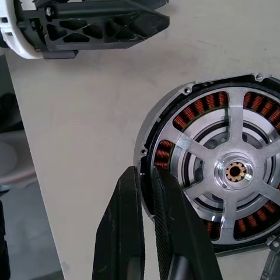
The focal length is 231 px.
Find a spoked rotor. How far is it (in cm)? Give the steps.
Location: (233, 170)
Opposite edges: (213, 81), (237, 245)
Apparent size = sqrt((237 - 213)^2 + (245 - 81)^2) = 166 px
Real size: about 6.9 cm
Distance from the camera = focal length * real size / apparent size = 231 * 6.9 / 166 = 9.6 cm
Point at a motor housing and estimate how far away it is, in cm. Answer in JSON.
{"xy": [169, 125], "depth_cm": 9.4}
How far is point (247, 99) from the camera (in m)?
0.09
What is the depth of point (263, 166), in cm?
9.1
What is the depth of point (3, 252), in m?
0.32
